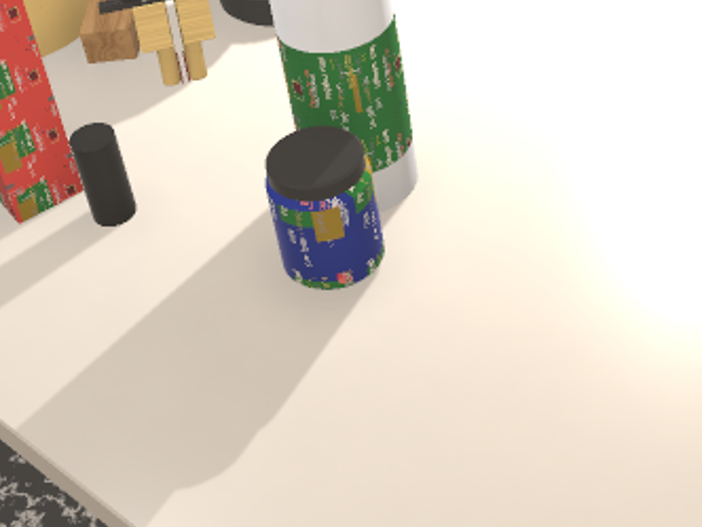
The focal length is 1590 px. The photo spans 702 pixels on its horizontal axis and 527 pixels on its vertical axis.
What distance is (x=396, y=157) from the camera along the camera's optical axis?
47.87 inches

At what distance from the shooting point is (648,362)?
1.09 meters

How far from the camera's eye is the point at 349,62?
1.14m

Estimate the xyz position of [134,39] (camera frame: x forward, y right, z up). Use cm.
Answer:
(143.8, -19.7, 20.4)

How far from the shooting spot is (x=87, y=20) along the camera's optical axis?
1.44m

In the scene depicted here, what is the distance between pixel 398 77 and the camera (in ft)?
3.88

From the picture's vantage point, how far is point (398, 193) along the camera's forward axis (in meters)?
1.24

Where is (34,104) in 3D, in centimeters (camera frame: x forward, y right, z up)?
(123.8, -24.9, 12.5)

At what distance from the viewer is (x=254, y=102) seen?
53.85 inches

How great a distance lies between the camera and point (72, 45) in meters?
1.48

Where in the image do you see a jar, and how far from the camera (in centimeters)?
[324,208], 112.2 centimeters
